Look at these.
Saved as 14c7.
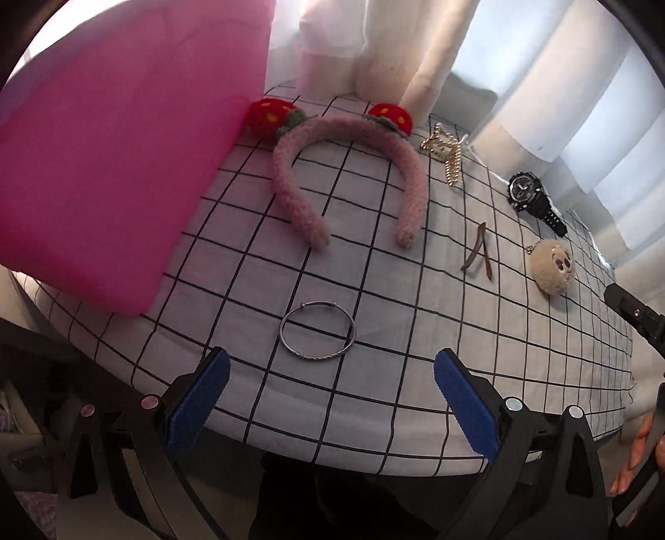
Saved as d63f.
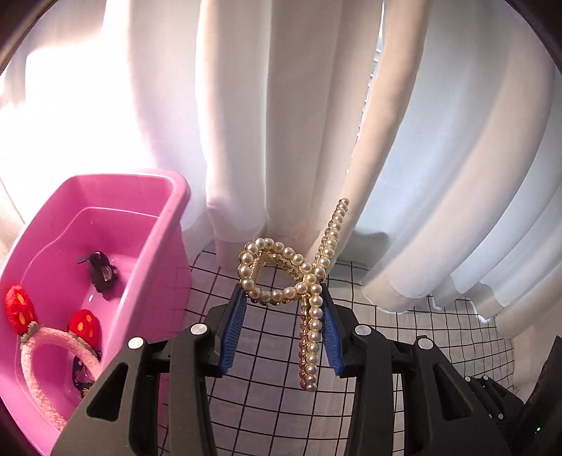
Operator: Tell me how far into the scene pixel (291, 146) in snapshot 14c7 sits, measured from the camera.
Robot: approximately 0.212 m
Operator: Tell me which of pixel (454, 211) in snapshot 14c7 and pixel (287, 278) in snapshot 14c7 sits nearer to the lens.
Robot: pixel (287, 278) in snapshot 14c7
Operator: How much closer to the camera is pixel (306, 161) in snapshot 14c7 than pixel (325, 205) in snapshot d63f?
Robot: 0.042 m
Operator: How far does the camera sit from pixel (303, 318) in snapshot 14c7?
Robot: approximately 0.180 m
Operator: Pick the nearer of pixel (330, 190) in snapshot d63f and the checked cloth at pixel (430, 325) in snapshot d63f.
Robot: pixel (330, 190) in snapshot d63f
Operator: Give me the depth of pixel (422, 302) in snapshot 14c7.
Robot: approximately 0.197 m
